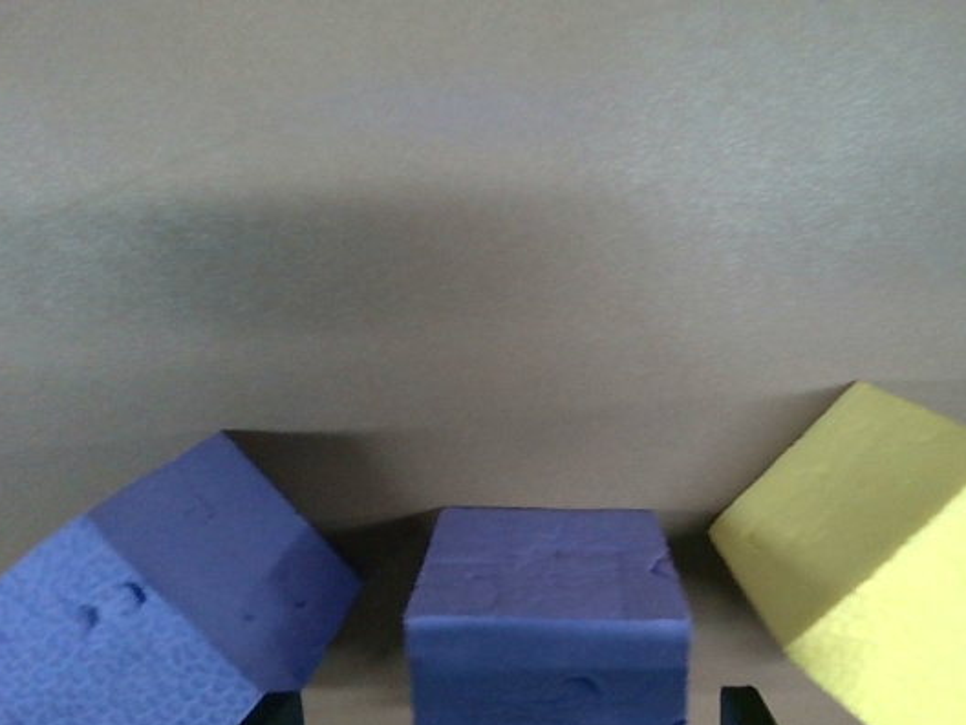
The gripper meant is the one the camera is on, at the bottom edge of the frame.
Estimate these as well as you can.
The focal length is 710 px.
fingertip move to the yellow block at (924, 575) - 80 mm to the right; 37 mm up; 25 mm back
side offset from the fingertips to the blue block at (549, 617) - 8 mm to the right
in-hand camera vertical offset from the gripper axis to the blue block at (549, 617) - 25 mm up
